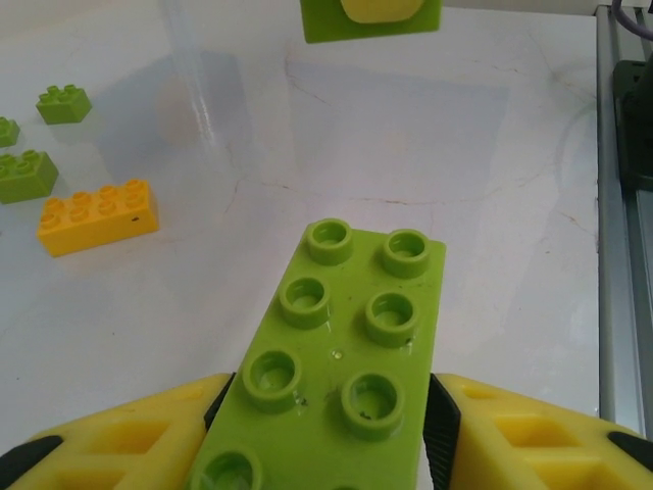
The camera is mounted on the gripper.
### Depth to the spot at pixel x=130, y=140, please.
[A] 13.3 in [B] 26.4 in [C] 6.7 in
[A] 13.3 in

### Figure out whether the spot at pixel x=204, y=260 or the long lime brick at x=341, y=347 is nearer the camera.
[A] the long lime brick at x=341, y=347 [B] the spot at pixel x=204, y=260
[A] the long lime brick at x=341, y=347

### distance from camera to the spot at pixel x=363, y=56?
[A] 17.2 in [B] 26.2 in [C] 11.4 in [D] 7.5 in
[A] 17.2 in

